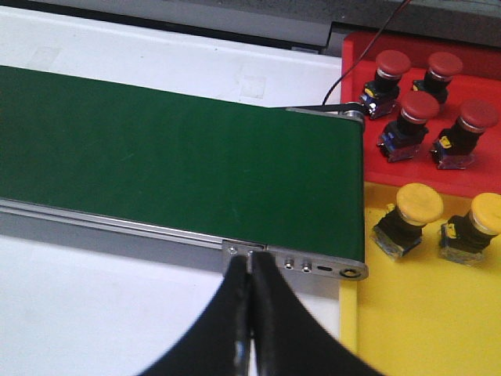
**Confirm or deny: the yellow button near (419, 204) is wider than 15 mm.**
yes

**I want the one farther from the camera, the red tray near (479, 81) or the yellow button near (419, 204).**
red tray

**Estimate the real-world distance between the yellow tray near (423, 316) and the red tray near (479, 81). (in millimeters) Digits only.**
354

